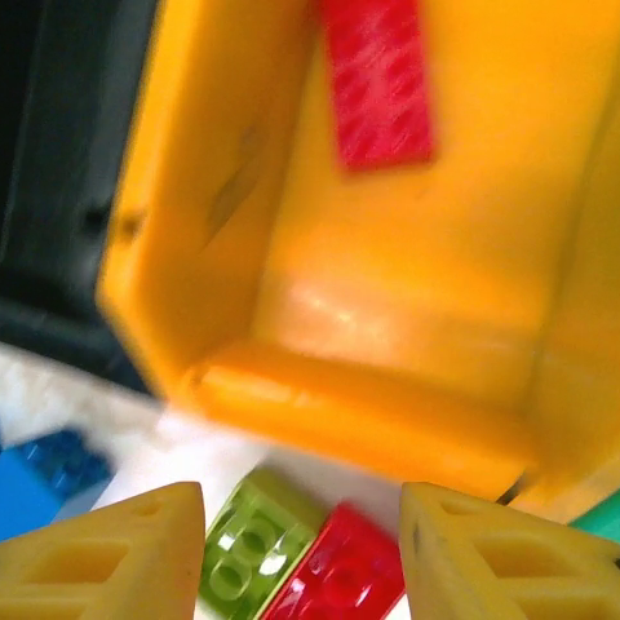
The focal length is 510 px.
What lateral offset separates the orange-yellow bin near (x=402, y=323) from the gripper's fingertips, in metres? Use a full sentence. Centering the tool tip on the orange-yellow bin near (x=402, y=323) calls for a sideways translation of 0.036m right.
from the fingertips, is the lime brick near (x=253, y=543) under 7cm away No.
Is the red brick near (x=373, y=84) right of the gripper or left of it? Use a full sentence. Relative to the end effector, the red brick near (x=373, y=84) falls on the right.
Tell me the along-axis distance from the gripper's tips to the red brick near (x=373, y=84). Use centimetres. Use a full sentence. The forward distance from the fingertips along the gripper's axis to the red brick near (x=373, y=84) is 10.5cm.
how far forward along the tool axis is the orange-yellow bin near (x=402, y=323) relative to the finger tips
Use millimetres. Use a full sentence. Along the tool axis, the orange-yellow bin near (x=402, y=323) sits beyond the tool tip by 89mm.
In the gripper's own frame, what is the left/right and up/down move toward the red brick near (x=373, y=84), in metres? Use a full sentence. To line the gripper up with the red brick near (x=373, y=84) in its own frame, it should move 0.023m right and 0.069m up.
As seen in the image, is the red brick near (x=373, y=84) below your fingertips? No.
